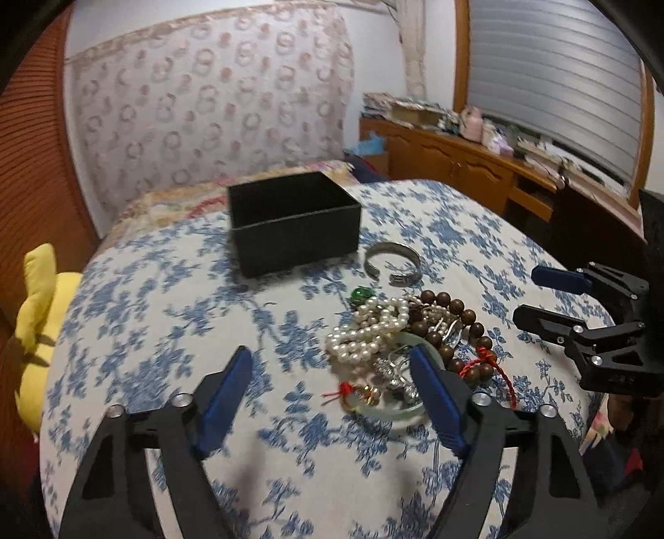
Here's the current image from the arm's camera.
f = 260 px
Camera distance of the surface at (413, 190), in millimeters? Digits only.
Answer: 430
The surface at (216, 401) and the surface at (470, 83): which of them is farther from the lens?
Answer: surface at (470, 83)
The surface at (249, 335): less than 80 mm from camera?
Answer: no
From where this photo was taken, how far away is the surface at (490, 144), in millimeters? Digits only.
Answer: 1120
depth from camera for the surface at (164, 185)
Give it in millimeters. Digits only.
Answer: 1615
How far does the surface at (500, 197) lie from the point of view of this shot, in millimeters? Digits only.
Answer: 1095
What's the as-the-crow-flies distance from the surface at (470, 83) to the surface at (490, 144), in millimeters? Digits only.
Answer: 745
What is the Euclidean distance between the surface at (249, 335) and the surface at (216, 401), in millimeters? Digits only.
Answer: 127
